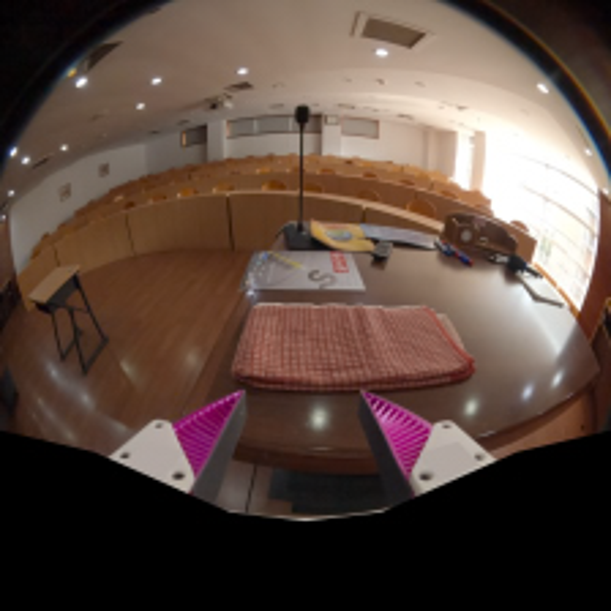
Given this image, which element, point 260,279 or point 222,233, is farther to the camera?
point 222,233

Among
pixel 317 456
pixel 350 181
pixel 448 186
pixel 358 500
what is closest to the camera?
pixel 317 456

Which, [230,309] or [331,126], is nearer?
[230,309]

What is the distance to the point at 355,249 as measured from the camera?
715 millimetres

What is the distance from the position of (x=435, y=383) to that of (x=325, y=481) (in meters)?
0.966

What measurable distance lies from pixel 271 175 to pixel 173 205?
65.21 inches

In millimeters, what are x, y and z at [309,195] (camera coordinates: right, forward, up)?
(39, 2391, 1183)

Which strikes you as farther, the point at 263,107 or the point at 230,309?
the point at 263,107

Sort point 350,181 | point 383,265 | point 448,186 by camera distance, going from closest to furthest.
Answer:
point 383,265 → point 350,181 → point 448,186

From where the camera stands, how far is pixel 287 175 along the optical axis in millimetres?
3459

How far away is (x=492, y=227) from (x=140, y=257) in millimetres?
4082

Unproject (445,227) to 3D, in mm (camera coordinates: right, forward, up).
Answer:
(604, 864, 332)

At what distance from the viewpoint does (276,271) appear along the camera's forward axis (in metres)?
0.588

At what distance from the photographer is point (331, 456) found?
22.8cm

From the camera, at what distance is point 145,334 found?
1.718m

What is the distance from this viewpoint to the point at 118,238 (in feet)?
9.033

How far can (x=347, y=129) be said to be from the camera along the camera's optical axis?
5.709 meters

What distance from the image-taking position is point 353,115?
5350mm

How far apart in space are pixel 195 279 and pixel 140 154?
741.8 cm

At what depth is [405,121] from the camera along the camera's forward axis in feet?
16.262

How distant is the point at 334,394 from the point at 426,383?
5.54 inches

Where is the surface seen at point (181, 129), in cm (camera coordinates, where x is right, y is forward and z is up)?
(-404.5, 527.5, 568.6)

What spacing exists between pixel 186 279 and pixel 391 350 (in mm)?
2576
